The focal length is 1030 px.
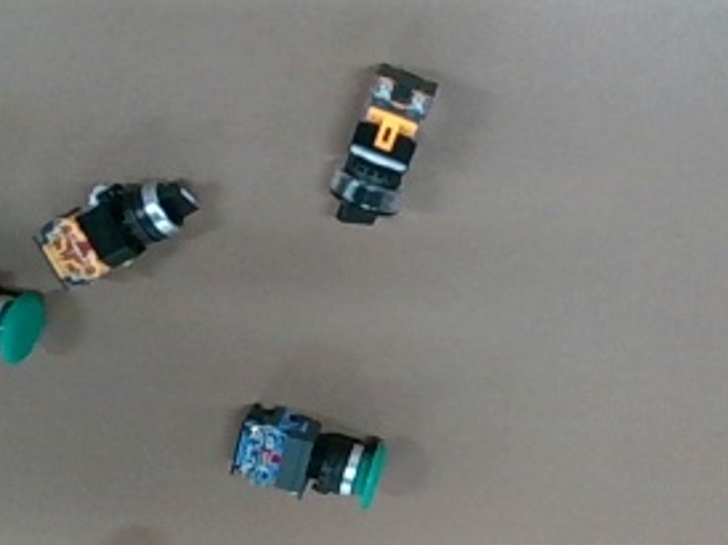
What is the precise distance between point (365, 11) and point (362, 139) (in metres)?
0.064

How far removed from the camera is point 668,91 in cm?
49.9

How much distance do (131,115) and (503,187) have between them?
19.0cm

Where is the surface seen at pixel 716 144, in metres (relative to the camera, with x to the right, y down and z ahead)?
(0.176, -0.064, 0.503)

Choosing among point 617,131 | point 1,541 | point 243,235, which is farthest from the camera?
point 1,541

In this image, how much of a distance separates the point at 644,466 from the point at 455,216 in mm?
177

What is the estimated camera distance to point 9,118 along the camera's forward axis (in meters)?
0.543

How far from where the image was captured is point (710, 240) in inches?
20.37

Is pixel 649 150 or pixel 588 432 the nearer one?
pixel 649 150

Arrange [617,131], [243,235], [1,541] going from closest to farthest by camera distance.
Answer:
[617,131], [243,235], [1,541]

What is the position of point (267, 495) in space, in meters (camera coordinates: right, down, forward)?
(-0.055, 0.128, 0.590)

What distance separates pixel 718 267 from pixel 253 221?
0.795ft

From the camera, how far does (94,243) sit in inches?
20.79

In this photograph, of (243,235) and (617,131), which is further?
(243,235)

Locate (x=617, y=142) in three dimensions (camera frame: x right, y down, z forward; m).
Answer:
(0.127, -0.065, 0.509)

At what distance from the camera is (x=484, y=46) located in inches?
19.84

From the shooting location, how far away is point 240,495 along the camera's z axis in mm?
592

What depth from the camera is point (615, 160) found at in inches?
20.15

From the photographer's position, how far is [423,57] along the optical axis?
50.9cm

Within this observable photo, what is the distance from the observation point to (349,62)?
51.4 centimetres

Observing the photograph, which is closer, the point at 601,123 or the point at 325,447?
the point at 601,123

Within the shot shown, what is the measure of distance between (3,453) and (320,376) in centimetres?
19.1

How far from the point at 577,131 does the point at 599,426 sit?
163 mm
